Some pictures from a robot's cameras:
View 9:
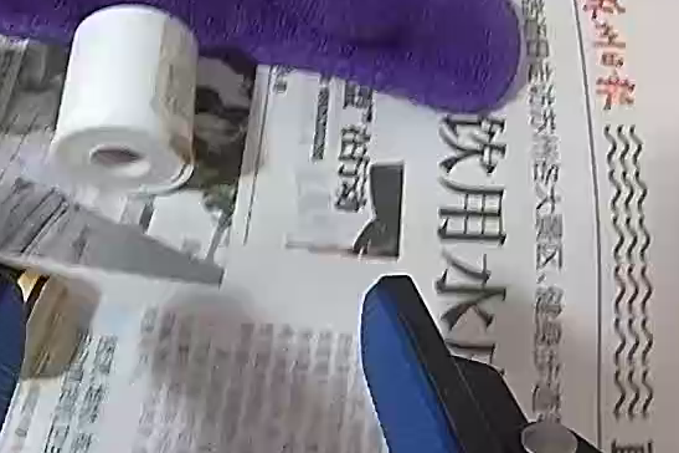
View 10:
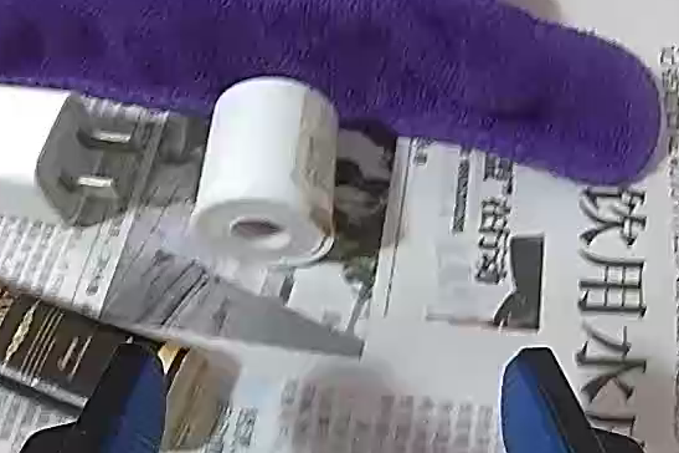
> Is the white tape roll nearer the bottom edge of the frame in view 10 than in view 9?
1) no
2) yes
2) yes
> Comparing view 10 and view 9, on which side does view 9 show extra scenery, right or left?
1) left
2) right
2) right
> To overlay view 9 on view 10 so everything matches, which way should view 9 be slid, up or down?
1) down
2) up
1) down
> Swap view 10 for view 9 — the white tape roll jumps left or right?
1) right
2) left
2) left
